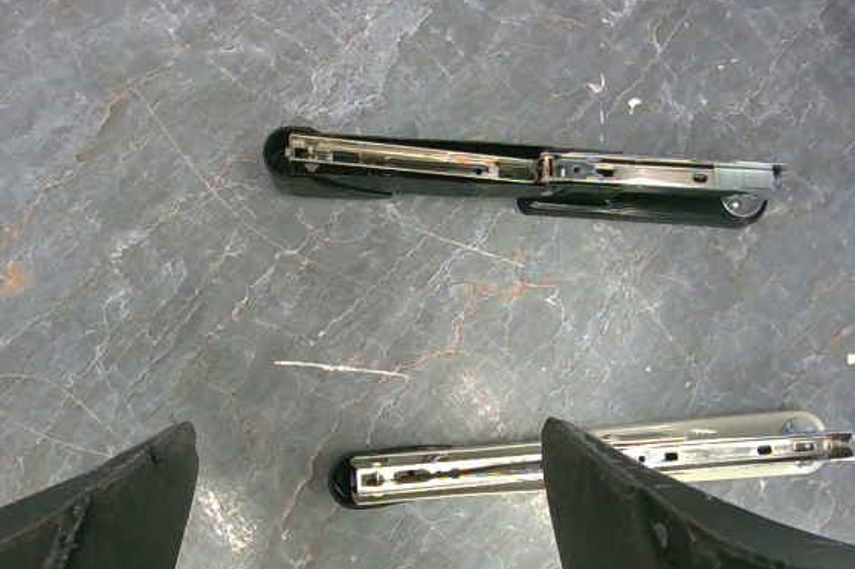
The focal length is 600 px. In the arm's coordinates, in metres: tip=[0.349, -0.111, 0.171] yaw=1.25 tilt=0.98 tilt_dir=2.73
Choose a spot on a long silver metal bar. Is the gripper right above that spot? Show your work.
Long silver metal bar: at (771, 443)
Where the gripper would land: (329, 431)
Gap right in the picture ≈ 0.235 m
Gap up in the picture ≈ -0.007 m
Picture right, in the arm's axes = (cos(yaw), sin(yaw)) = (cos(1.25), sin(1.25)) = (0.315, 0.949)
Picture up, in the arm's axes = (-sin(yaw), cos(yaw)) = (-0.949, 0.315)
Move = gap right * picture right + gap up * picture up = 0.235 * (0.315, 0.949) + (-0.007) * (-0.949, 0.315) = (0.081, 0.221) m
Goal = tip + move = (0.349, -0.111) + (0.081, 0.221) = (0.430, 0.110) m
Distance to move = sqrt(0.081^2 + 0.221^2) = 0.235 m
Lined up (within 0.02 m)? 0.235 >= 0.02, so no
